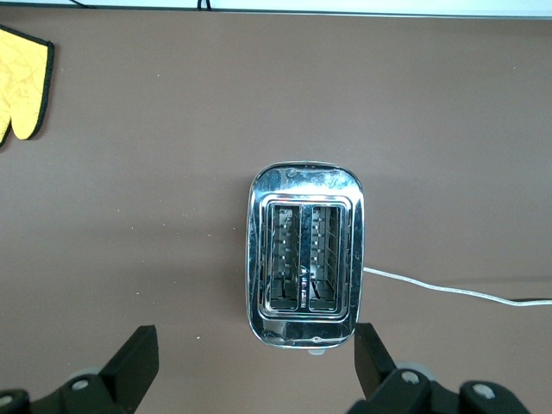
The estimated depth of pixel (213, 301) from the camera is 24.4in.
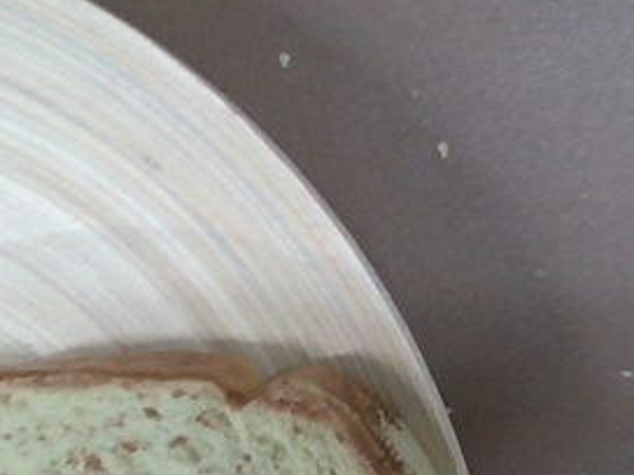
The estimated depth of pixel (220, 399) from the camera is 6.3in.
